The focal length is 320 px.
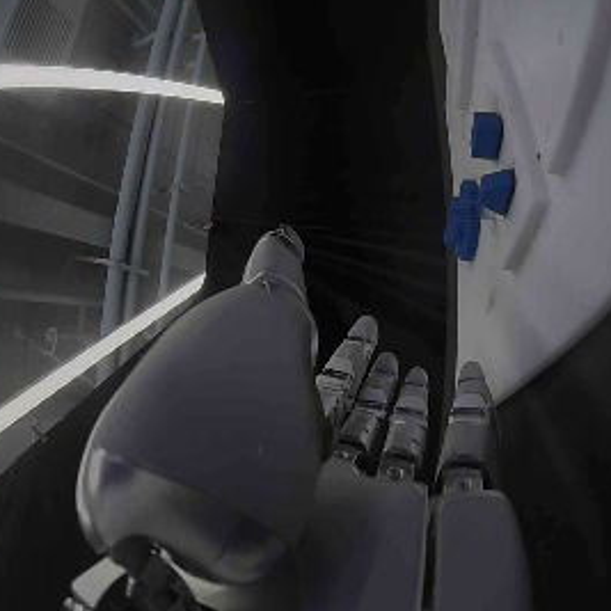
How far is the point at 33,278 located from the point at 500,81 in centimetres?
246.3

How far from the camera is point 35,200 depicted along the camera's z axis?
152.9cm

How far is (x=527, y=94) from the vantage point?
11.1cm

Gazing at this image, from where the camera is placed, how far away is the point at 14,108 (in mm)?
1261

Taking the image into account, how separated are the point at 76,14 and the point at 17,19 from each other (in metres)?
0.471

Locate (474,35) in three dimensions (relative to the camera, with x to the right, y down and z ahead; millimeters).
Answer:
(132, -155, 183)

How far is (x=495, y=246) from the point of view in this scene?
0.569 ft

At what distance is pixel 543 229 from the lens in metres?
0.108

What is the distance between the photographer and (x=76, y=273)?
1.941m

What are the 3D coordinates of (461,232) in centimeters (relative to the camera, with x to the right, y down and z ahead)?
(12.2, -4.3, 22.8)

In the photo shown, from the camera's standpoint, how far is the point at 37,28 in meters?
1.232

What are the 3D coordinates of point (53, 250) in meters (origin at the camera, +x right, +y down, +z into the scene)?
(-1.751, -0.276, 1.736)

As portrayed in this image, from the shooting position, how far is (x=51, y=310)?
183.0 cm

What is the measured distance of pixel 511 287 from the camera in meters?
0.147
